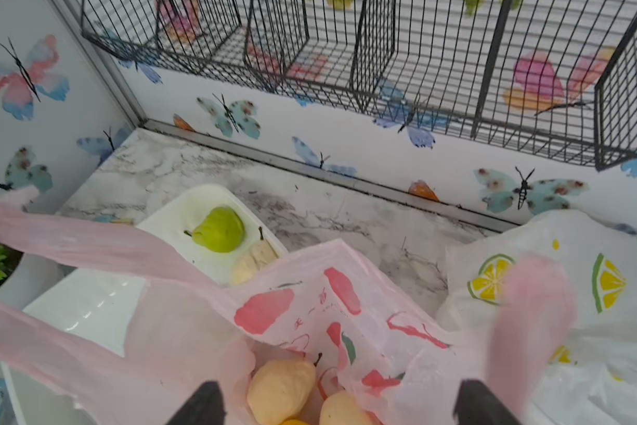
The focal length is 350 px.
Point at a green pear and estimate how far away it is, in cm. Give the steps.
Location: (219, 234)
Opposite edges: (205, 247), (238, 215)
Apparent size = sqrt((238 - 205)^2 + (247 - 215)^2) = 46 px
Real size: about 6.9 cm
Distance from the camera = focal length * real size / apparent size = 350 * 6.9 / 46 = 52.5 cm
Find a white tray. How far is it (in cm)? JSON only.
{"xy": [87, 305], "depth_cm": 53.0}
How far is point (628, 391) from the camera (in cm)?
35.8
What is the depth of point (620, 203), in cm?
48.8
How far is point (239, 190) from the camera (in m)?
0.662
